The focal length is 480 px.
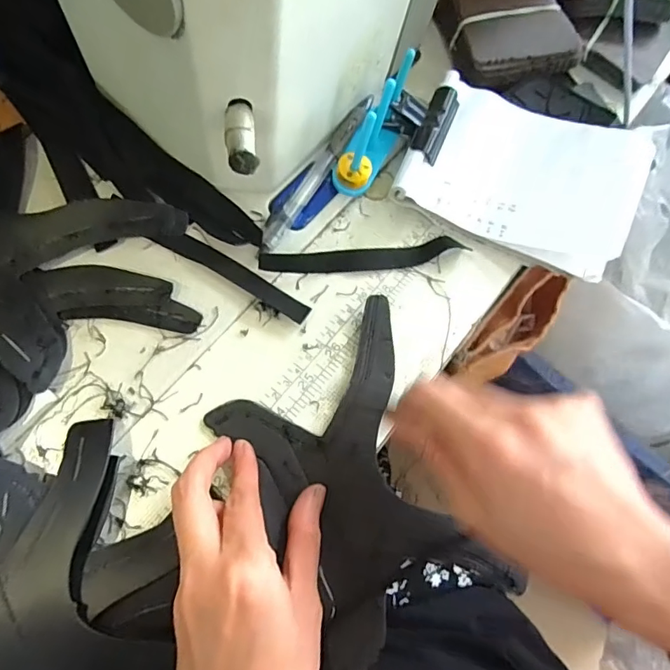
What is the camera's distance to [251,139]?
24.0 cm

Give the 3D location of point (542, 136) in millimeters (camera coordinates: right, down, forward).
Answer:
(140, -133, 326)

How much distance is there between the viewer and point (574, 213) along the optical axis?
0.998ft

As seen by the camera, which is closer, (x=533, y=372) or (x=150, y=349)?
(x=150, y=349)

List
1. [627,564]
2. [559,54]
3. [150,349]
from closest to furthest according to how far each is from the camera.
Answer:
[627,564], [150,349], [559,54]

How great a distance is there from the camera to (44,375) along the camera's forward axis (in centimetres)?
26.1

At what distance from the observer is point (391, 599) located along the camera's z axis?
0.396m

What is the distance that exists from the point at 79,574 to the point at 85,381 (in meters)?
0.100

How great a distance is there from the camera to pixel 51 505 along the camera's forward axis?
0.790 ft

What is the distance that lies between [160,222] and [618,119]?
324mm

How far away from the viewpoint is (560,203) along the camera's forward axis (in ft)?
1.012

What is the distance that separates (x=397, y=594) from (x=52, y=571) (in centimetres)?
27.3

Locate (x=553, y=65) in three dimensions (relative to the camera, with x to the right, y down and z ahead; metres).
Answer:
(0.158, -0.196, 0.351)

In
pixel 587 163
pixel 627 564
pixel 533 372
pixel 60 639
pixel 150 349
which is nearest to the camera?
pixel 627 564

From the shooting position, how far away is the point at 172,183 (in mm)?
309

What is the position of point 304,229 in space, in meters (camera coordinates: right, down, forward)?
(-0.020, -0.069, 0.317)

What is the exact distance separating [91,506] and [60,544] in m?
0.020

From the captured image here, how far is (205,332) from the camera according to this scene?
28.9 cm

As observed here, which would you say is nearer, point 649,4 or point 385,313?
point 385,313

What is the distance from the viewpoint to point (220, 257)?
0.992ft

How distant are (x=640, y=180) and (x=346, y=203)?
0.183m

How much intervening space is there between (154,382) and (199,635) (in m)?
0.139

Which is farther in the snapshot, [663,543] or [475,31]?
[475,31]
